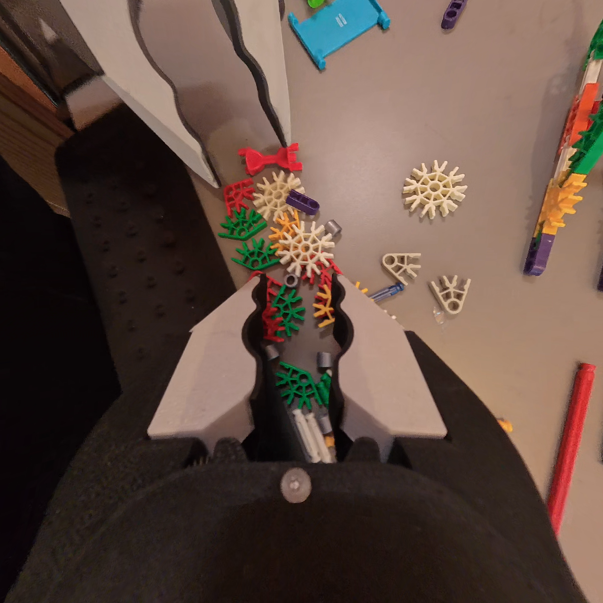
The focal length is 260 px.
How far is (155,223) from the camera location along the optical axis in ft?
0.624

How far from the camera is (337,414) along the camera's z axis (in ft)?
0.251

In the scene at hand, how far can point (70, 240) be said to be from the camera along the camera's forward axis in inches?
8.04

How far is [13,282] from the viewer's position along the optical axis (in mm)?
147

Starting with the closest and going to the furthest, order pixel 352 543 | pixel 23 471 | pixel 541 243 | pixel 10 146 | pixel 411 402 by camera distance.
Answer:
pixel 352 543, pixel 411 402, pixel 23 471, pixel 541 243, pixel 10 146

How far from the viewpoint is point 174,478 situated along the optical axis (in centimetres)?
5.0

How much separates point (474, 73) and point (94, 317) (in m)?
0.316

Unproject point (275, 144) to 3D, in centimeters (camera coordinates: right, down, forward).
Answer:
(-2.0, -12.1, 20.4)

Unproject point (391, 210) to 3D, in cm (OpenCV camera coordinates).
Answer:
(6.2, -6.2, 18.2)

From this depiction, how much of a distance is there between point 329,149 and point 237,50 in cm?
8.6

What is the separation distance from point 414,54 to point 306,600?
28.2 cm

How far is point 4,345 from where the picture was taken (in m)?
0.131

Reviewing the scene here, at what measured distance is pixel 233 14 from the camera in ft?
0.375

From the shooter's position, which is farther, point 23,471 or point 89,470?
point 23,471

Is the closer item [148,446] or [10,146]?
[148,446]

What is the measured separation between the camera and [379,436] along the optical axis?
6.4 cm

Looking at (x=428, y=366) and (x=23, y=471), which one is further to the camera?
(x=23, y=471)

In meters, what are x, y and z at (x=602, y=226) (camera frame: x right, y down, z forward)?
(0.178, -0.044, 0.158)

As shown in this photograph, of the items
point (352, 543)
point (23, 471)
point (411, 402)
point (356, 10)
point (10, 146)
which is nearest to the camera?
point (352, 543)

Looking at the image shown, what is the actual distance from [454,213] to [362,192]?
6.2 centimetres

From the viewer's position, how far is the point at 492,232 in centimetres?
16.8

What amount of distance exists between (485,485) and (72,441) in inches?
7.76

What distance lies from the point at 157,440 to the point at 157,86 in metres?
0.144
